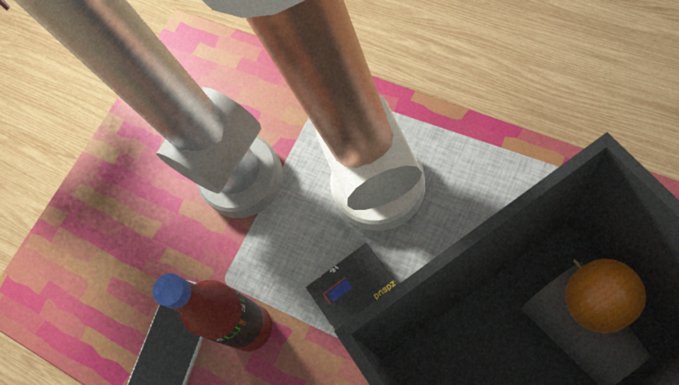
Q: In terms of distance to the camera, which is greater: the box near [351, 285] or the cup near [583, 342]?
A: box
Q: Which is nearer in depth, the surface at [264, 192] or the bottle near [215, 311]?
A: bottle near [215, 311]
Q: From the camera's point of view, is the surface at [423, 212] more than 0.4 meters away?
A: yes
Q: From where this photo was taken, how far away is the surface at [564, 346] in m?
A: 0.630
Q: Which is at a greater distance from the camera, the surface at [399, 276] or the surface at [476, 245]?
A: surface at [399, 276]
Q: Which one's further back, the surface at [676, 350] or the surface at [212, 205]?
A: surface at [212, 205]
Q: Distance of the bottle near [215, 311] relative to the box near [351, 285] in m?
A: 0.184
Q: Tell me how far it is between the cup near [583, 342] and the surface at [676, 350]. Use m.
A: 0.118
